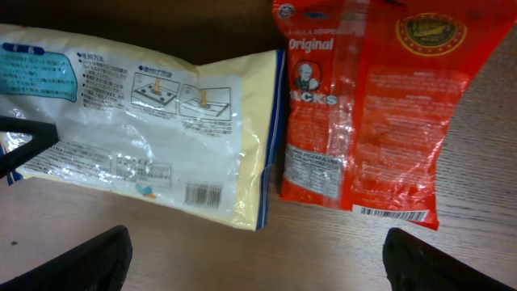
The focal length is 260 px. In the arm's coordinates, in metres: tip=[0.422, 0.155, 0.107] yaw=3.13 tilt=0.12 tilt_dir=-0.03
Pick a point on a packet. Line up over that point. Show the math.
Packet: pixel (167, 122)
Spot straight below the gripper: (272, 143)
Error right in the image: about -0.067 m
Error up in the image: about 0.014 m
Image right, in the arm's axes = (cos(yaw), sin(yaw)) = (cos(3.13), sin(3.13)) = (-1.000, 0.012)
Image up, in the arm's axes = (-sin(yaw), cos(yaw)) = (-0.012, -1.000)
Move = error right * image right + error up * image up = -0.067 * (-1.000, 0.012) + 0.014 * (-0.012, -1.000) = (0.067, -0.015) m
Target = tip + move = (0.422, 0.155) + (0.067, -0.015) = (0.489, 0.140) m
Distance to move = sqrt(0.067^2 + (-0.015)^2) = 0.069 m
Lined up already (within 0.02 m)? 0.069 >= 0.02, so no
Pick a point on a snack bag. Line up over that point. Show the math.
Snack bag: pixel (388, 56)
Spot straight below the gripper: (272, 143)
Error right in the image: about 0.056 m
Error up in the image: about 0.058 m
Image right, in the arm's axes = (cos(yaw), sin(yaw)) = (cos(3.13), sin(3.13)) = (-1.000, 0.012)
Image up, in the arm's axes = (-sin(yaw), cos(yaw)) = (-0.012, -1.000)
Move = error right * image right + error up * image up = 0.056 * (-1.000, 0.012) + 0.058 * (-0.012, -1.000) = (-0.057, -0.057) m
Target = tip + move = (0.422, 0.155) + (-0.057, -0.057) = (0.365, 0.098) m
Distance to move = sqrt((-0.057)^2 + (-0.057)^2) = 0.081 m
Lined up already (within 0.02 m)? 0.081 >= 0.02, so no
